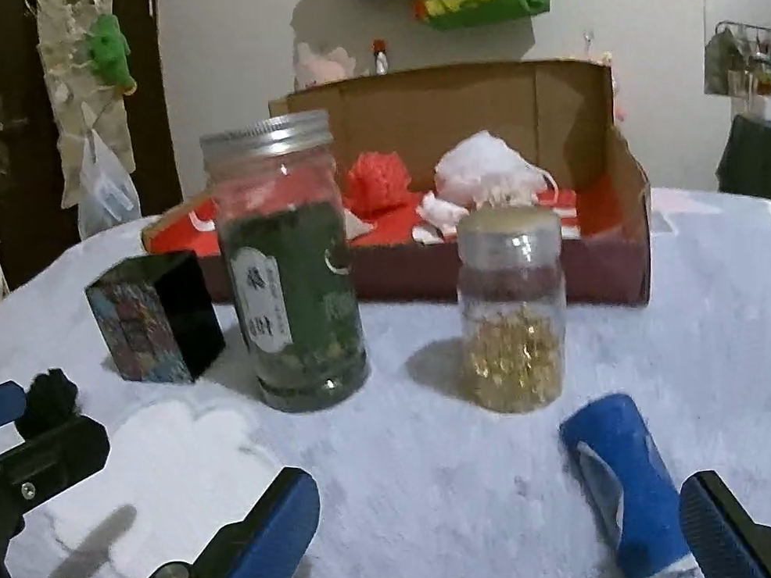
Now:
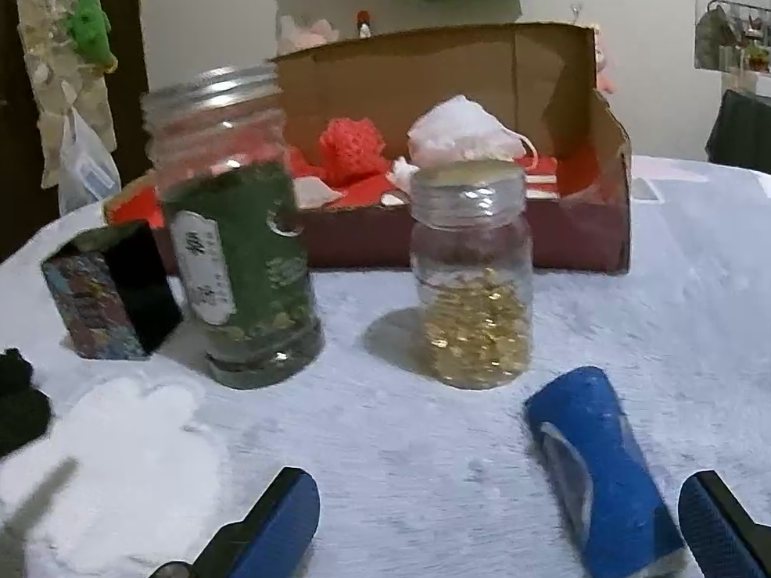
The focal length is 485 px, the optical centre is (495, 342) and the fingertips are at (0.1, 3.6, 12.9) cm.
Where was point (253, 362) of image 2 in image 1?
[305, 388]
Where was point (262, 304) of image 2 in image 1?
[317, 335]
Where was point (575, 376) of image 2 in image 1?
[605, 401]
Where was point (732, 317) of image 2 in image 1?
[743, 344]
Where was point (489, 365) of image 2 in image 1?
[527, 391]
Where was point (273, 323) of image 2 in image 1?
[326, 353]
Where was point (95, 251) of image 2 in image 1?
[145, 280]
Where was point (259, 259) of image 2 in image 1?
[315, 294]
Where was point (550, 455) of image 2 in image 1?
[585, 470]
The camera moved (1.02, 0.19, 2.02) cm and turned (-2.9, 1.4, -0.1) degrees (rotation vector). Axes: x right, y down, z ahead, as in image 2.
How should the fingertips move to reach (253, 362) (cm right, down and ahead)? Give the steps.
Match in image 1: (305, 388)
Lens distortion: too large to triangulate
Depth ≈ 18.0 cm
Right of the camera ≈ -9.9 cm
Down from the camera ≈ 0.8 cm
From the fingertips = (right, down, depth) − fingertips = (-9.9, 0.8, 18.0) − (0.1, 3.6, 12.9) = (-10.0, -2.8, 5.1) cm
Between the fingers? no
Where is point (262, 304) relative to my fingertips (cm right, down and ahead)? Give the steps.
Match in image 1: (317, 335)
Lens distortion: too large to triangulate
Depth ≈ 17.1 cm
Right of the camera ≈ -9.0 cm
Down from the camera ≈ -1.5 cm
From the fingertips = (right, down, depth) − fingertips = (-9.0, -1.5, 17.1) − (0.1, 3.6, 12.9) = (-9.1, -5.1, 4.2) cm
Between the fingers? no
